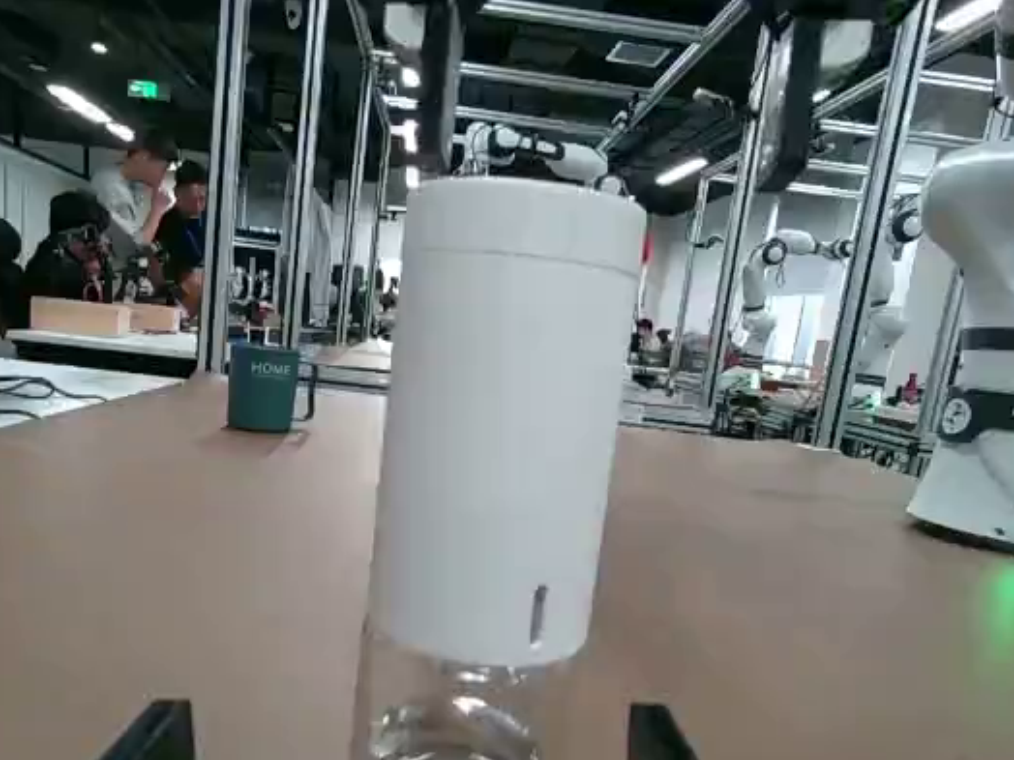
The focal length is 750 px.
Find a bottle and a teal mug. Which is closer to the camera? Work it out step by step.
Bottle: pixel (523, 269), depth: about 15.8 cm
Teal mug: pixel (262, 372), depth: about 85.5 cm
Depths: 15.8 < 85.5
Closer to the camera: bottle
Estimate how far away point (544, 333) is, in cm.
16.1
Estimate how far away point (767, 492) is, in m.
0.876
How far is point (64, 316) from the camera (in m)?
2.137
